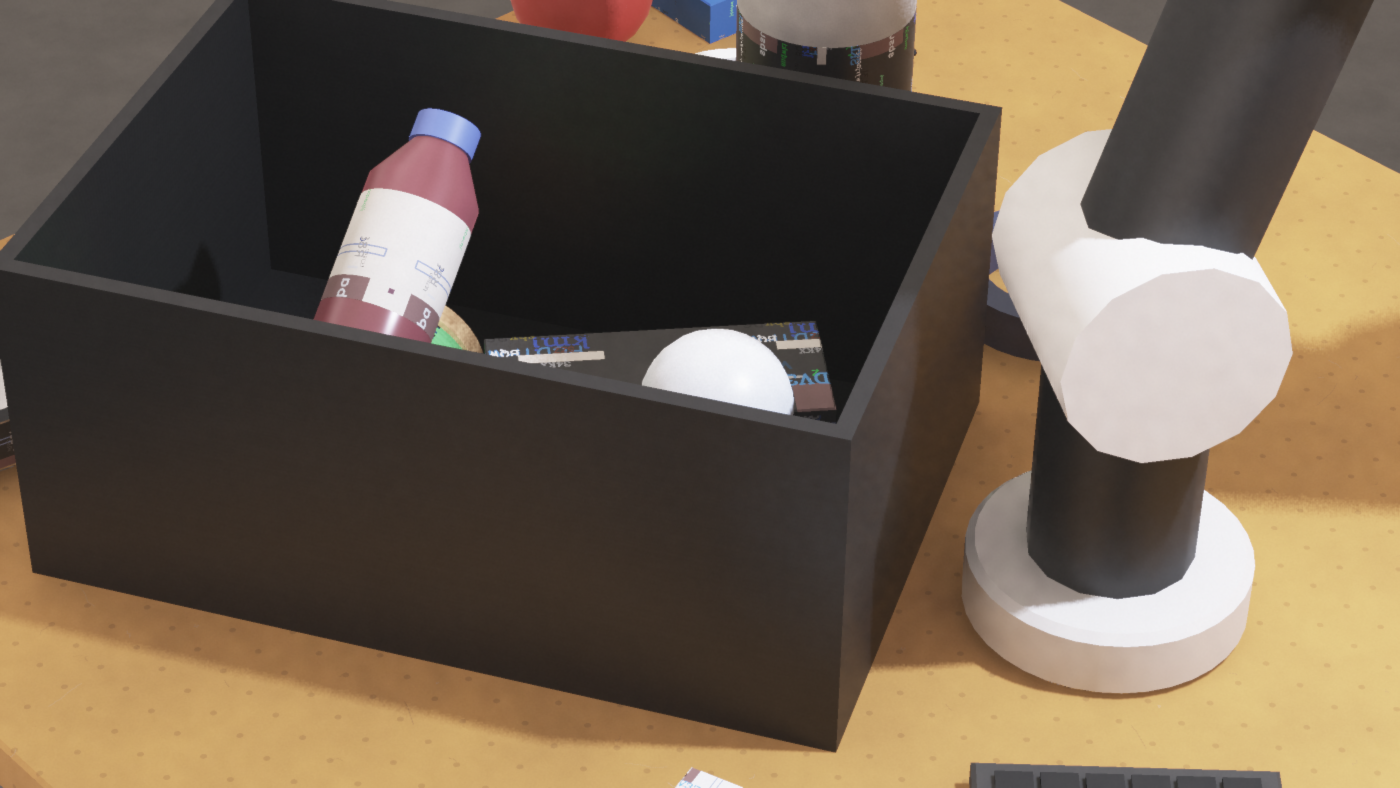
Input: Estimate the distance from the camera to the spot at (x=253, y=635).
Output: It's 1.44 metres away.
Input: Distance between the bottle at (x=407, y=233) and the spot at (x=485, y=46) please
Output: It's about 0.15 metres.
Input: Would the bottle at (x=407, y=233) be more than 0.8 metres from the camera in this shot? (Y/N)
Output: Y
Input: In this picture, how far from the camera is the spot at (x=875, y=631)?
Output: 1.42 metres or so.
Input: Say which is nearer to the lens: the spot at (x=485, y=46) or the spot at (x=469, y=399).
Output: Should be the spot at (x=469, y=399).
